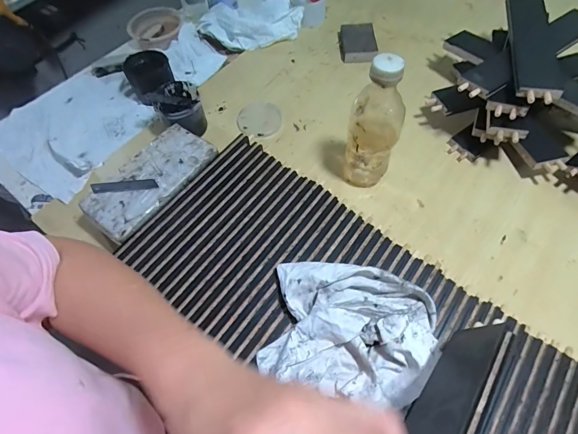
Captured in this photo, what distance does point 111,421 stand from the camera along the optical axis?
0.24 meters

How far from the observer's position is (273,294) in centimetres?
44.0

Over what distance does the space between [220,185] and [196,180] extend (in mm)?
38

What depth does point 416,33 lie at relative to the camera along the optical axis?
0.86 meters

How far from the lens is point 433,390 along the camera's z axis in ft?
0.98

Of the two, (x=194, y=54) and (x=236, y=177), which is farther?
(x=194, y=54)

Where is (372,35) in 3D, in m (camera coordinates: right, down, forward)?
(0.183, -0.396, 0.760)

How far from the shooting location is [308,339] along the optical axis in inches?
15.25

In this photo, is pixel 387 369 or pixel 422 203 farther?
pixel 422 203

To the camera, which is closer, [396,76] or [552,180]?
[396,76]

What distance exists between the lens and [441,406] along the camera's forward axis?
10.82 inches

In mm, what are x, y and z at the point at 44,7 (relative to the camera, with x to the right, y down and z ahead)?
(-685, -585, 974)

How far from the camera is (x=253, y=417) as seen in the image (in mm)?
167

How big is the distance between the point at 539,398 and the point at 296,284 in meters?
0.28

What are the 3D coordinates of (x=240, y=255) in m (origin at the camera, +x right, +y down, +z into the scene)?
(-0.065, 0.052, 0.470)

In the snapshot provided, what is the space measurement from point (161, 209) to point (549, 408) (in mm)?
521

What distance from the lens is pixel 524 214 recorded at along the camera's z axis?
54.9 centimetres

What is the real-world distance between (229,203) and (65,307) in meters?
0.27

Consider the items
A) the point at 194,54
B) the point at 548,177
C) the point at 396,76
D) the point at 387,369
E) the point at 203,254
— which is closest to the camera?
the point at 387,369

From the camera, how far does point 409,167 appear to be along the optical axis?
0.62 meters

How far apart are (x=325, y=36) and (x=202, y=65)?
0.935 ft

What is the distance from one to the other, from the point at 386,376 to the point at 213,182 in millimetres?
348

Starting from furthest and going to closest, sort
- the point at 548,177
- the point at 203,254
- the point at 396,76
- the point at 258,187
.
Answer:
1. the point at 548,177
2. the point at 258,187
3. the point at 203,254
4. the point at 396,76
